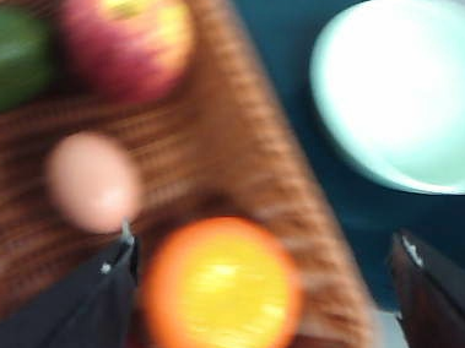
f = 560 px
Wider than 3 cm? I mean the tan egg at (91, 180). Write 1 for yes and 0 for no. 1
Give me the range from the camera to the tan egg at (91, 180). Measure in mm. I'd say 302 mm.
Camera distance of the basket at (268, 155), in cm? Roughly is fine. Depth: 32 cm.
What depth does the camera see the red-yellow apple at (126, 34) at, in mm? Close to 305 mm.
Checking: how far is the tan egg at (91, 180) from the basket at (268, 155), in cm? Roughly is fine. That's roughly 10 cm.
